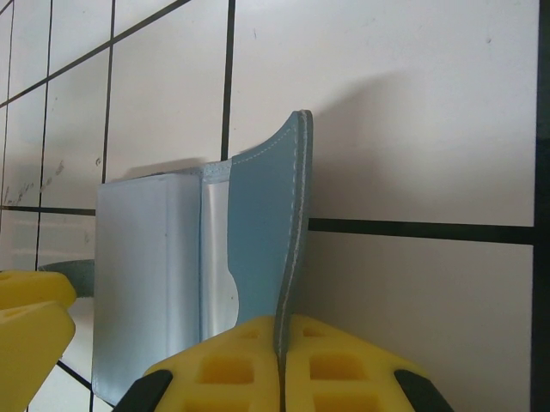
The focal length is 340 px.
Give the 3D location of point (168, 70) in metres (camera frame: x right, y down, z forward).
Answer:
(-0.050, -0.066, 0.160)

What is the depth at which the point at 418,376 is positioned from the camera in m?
0.061

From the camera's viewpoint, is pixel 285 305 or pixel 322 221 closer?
pixel 285 305

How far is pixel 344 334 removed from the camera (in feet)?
0.252

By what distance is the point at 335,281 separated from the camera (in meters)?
0.101

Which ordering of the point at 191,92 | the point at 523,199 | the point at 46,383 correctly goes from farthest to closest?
the point at 46,383
the point at 191,92
the point at 523,199

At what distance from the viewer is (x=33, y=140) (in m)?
0.270

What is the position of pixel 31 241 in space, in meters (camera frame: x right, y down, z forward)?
(-0.190, 0.025, 0.262)

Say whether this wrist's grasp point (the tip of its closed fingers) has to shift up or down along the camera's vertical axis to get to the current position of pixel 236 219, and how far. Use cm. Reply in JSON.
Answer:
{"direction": "up", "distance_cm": 3.1}

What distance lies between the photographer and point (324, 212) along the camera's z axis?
0.344 feet

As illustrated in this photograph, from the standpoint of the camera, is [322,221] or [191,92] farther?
[191,92]

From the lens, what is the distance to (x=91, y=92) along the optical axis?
0.687 feet

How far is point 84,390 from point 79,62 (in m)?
0.206

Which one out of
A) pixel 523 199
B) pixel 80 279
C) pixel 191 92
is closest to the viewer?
pixel 523 199

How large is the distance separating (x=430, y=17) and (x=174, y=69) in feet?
0.367

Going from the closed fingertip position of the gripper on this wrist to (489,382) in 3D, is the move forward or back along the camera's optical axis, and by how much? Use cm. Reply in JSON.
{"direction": "back", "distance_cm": 1.7}

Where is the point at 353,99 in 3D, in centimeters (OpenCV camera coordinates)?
(2.3, -3.3, 10.0)

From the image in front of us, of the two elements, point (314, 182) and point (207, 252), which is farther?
point (207, 252)

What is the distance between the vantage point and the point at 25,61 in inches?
11.44

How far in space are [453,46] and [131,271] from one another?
5.28 inches

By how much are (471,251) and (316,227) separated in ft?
0.140

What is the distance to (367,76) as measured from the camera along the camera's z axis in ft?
0.321

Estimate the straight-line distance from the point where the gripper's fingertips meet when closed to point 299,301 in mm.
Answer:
18

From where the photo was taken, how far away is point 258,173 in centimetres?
10.5

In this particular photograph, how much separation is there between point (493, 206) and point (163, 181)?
106mm

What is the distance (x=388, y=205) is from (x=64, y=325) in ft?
0.396

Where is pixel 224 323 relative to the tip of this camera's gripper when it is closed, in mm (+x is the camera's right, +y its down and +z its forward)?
(-20, 7, 30)
